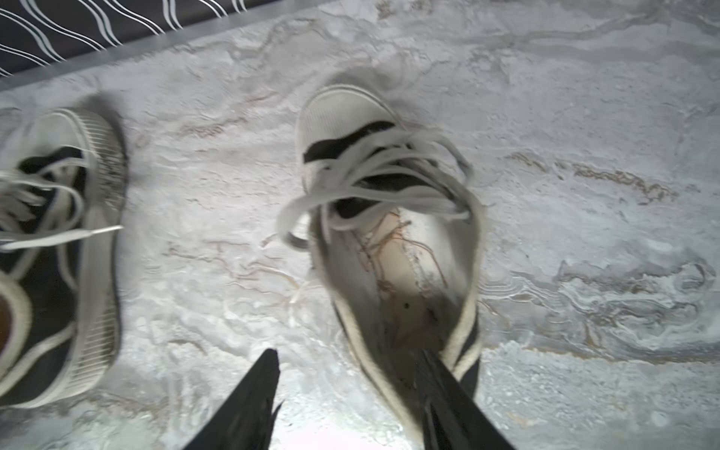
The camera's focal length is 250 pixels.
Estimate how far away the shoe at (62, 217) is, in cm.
21.5
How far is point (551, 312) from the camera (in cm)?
20.0
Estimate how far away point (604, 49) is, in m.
0.222
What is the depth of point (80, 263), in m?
0.219
